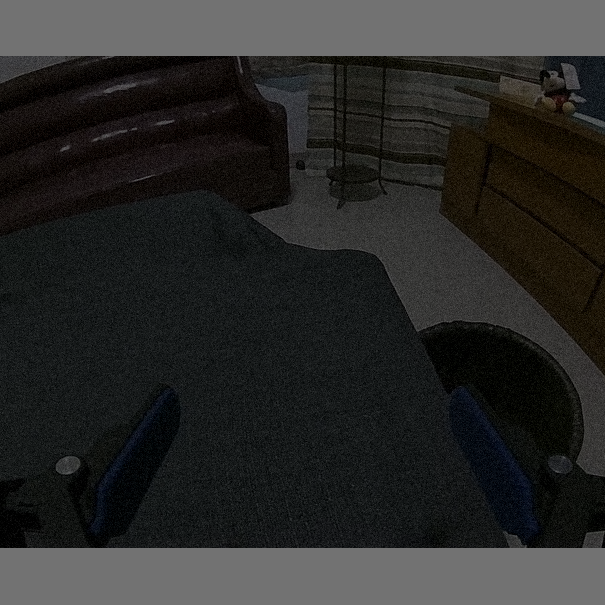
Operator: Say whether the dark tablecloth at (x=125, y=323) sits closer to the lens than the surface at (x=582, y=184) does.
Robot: Yep.
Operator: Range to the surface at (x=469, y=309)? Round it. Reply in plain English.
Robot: Looks like 118 cm.
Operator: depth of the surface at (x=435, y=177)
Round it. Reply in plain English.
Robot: That's 196 cm.
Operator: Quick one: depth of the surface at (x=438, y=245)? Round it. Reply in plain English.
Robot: Roughly 151 cm.
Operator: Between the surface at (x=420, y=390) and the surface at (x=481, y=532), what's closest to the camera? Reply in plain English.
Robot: the surface at (x=481, y=532)
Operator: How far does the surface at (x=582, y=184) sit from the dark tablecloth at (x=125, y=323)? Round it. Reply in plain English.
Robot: ~115 cm
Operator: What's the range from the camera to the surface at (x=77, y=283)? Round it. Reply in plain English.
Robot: I'd say 33 cm.
